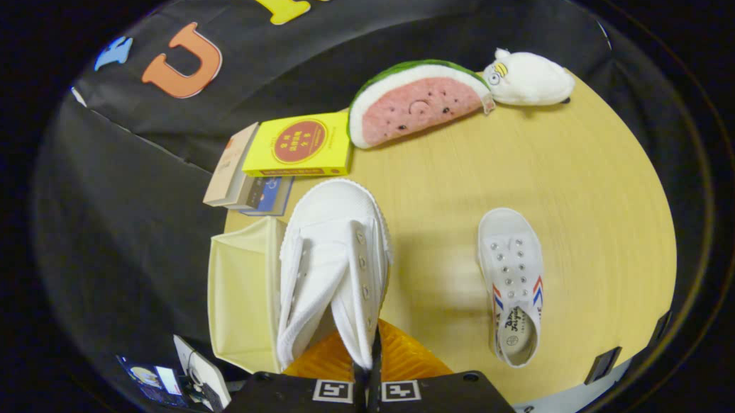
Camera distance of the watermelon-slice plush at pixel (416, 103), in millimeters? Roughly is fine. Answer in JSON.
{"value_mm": 356}
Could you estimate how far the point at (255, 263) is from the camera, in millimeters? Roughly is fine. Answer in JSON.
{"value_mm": 431}
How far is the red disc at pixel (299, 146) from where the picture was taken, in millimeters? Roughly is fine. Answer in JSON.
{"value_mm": 487}
